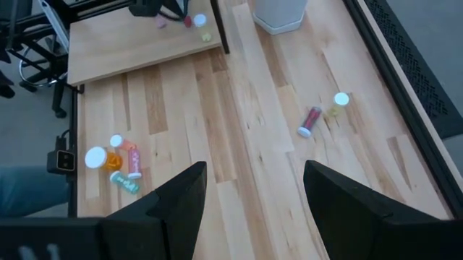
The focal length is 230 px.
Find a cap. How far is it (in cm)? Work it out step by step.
Pixel: (97, 154)
Opposite edges: (95, 146), (95, 168)
Size in the image = 168 - 146 = 22 px
Actual size ≈ 4.5 cm
Depth = focal length · actual size / size in the image = 230 · 4.5 / 22 = 47.0 cm
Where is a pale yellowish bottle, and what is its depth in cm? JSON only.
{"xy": [341, 97], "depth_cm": 43.8}
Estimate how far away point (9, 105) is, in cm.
169.9
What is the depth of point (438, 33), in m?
1.410
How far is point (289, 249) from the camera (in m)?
0.428
